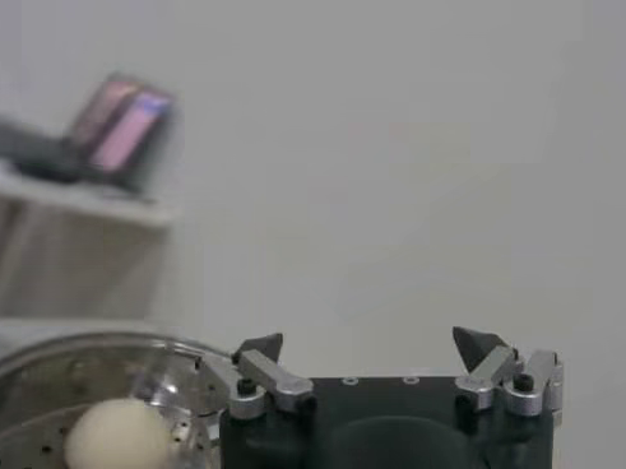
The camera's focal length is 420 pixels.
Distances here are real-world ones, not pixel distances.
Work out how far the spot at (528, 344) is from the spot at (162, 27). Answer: Around 111.2 centimetres.
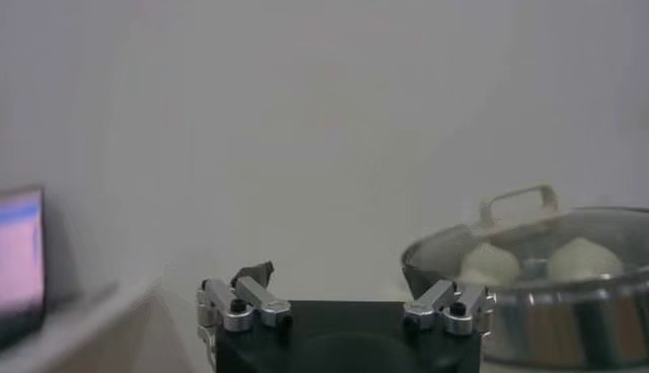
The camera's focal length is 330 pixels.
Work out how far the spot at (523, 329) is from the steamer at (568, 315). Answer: Around 3.6 centimetres.
